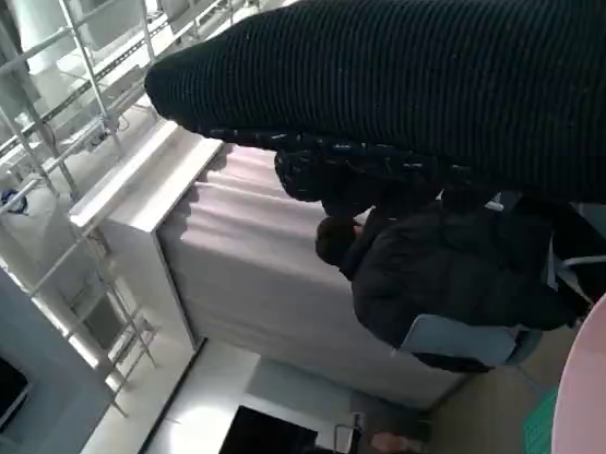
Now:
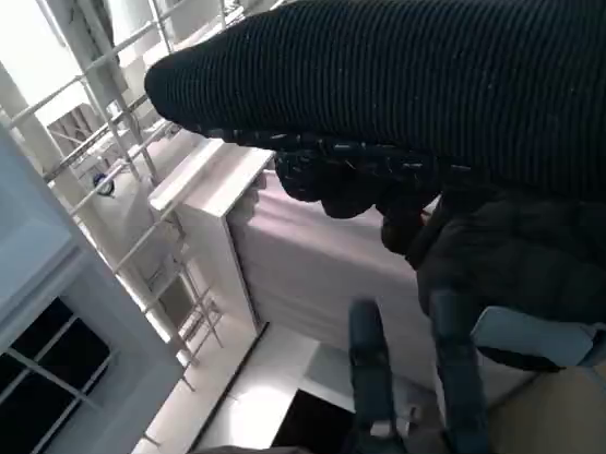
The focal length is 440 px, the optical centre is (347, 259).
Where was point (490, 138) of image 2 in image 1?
on the gripper
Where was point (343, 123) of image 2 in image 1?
on the gripper
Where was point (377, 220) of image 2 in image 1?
[313, 233]
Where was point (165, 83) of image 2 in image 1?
on the gripper
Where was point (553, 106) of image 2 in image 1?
on the gripper
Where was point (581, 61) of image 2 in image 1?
on the gripper
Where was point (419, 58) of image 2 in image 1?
on the gripper
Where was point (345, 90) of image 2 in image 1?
on the gripper
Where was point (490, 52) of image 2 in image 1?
on the gripper
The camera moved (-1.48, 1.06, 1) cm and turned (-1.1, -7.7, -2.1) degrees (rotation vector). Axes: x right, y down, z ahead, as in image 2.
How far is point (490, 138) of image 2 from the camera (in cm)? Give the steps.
In image 1: it moves with the camera, so can't triangulate
Depth by eye ≈ 6.0 cm
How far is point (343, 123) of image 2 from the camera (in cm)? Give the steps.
In image 1: it moves with the camera, so can't triangulate
Depth by eye ≈ 6.7 cm
